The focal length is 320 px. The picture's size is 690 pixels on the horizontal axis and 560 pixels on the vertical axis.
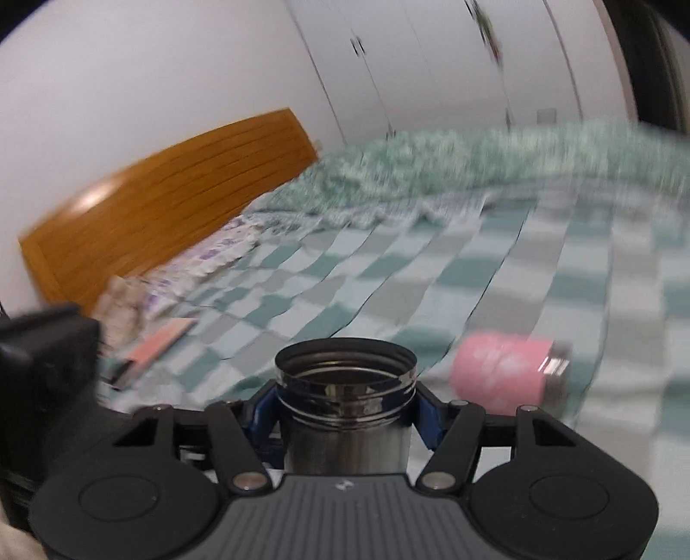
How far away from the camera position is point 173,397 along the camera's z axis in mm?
512

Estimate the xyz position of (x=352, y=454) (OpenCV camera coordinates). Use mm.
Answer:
(3, 52, 111)

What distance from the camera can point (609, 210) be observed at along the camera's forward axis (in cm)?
49.3

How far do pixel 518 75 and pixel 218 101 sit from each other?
66.48 inches

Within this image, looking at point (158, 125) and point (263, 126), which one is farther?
point (263, 126)

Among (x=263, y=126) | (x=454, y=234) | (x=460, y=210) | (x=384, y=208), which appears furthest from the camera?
(x=263, y=126)

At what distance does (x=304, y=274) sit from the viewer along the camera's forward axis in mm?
777

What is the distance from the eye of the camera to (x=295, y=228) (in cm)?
108.4

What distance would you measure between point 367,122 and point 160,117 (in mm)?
1384

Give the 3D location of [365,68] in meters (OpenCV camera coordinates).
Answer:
(0.139, -1.641, 1.707)

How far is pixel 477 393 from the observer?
28.0 centimetres

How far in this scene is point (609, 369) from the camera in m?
0.263

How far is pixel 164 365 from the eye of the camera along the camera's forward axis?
0.647 m

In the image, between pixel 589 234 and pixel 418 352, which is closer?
pixel 418 352

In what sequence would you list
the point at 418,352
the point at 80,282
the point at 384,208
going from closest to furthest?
1. the point at 418,352
2. the point at 384,208
3. the point at 80,282

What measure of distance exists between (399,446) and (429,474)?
6.3 cm

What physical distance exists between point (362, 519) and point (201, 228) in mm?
1583

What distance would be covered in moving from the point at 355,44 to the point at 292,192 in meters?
1.398

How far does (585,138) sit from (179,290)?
4.235 feet

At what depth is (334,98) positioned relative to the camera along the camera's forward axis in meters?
2.003

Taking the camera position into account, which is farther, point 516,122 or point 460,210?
point 516,122

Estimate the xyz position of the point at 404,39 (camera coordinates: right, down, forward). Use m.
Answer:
(0.365, -1.677, 1.416)

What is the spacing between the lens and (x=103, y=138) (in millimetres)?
1056
